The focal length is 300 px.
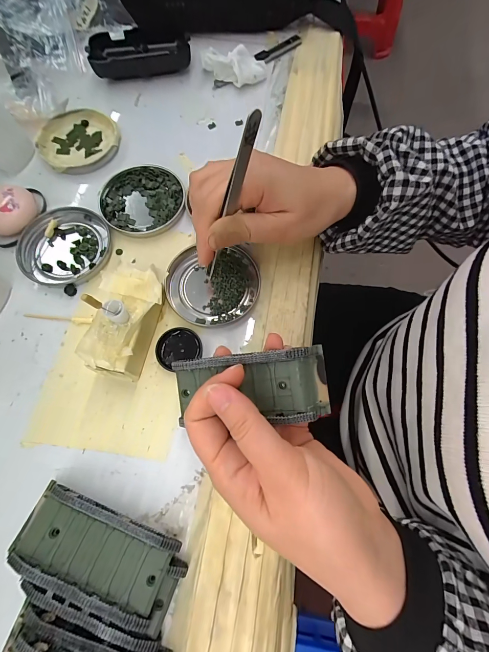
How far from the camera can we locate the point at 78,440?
223mm

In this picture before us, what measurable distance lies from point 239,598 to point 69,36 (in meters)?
0.567

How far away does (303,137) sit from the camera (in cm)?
33.1

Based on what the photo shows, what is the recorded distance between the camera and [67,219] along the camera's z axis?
0.285 metres

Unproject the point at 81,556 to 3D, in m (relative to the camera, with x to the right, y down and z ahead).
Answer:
(-0.098, 0.138, 0.181)

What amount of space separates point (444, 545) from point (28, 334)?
333 millimetres

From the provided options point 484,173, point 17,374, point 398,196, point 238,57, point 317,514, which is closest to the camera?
point 317,514

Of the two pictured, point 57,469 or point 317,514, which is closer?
point 317,514

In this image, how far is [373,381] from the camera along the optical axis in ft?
0.971

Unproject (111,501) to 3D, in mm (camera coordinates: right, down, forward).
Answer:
(-94, 124, 213)

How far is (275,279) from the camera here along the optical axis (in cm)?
26.8

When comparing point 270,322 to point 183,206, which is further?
point 183,206

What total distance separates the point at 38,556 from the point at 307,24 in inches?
23.24

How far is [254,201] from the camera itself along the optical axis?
8.24 inches

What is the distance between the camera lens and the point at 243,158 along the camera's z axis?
18.1 cm

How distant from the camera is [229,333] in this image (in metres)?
0.251

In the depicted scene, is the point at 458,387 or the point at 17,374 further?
the point at 17,374

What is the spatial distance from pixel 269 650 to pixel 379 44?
2206 mm

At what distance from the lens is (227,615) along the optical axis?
0.183 metres

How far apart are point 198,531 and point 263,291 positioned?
0.608ft

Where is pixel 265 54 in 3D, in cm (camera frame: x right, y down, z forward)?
(2.5, -32.6, 36.3)

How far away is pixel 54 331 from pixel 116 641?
0.689 ft

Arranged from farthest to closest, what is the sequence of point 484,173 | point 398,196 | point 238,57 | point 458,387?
point 238,57
point 484,173
point 398,196
point 458,387
